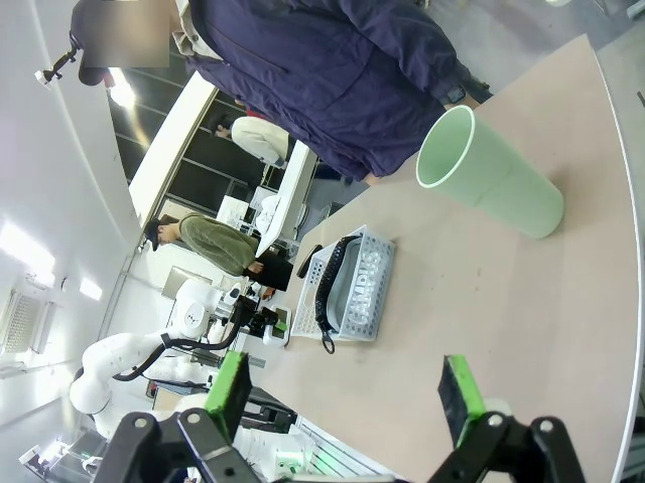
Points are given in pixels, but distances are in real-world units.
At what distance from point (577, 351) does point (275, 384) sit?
0.94m

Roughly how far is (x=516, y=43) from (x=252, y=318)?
220.0 centimetres

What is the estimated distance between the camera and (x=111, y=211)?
395.7cm

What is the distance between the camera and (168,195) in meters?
5.91

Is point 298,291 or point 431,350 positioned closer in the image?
point 431,350

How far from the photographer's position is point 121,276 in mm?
5391

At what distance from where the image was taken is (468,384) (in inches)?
4.98

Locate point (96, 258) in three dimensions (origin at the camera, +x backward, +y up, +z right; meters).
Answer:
(-3.895, -0.105, -2.807)

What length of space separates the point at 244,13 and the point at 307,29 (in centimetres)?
13.1

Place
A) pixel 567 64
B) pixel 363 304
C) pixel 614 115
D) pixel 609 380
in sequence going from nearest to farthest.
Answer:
pixel 609 380
pixel 614 115
pixel 567 64
pixel 363 304

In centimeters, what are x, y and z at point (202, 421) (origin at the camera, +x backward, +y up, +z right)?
(-10.1, -5.4, -3.8)

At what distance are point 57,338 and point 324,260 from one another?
375.9 centimetres

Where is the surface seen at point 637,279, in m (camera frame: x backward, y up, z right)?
(-0.233, -0.026, 0.274)

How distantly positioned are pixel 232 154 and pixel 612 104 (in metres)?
6.23

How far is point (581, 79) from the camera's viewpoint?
0.35m

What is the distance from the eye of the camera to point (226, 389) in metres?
0.12

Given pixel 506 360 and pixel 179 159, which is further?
pixel 179 159

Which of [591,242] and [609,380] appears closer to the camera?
[609,380]

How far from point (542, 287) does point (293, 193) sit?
1863 mm

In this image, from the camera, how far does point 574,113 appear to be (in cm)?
35.3

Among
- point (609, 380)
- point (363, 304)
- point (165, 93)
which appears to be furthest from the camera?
point (165, 93)

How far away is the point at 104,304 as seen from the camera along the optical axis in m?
4.83

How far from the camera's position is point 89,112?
7.840 feet
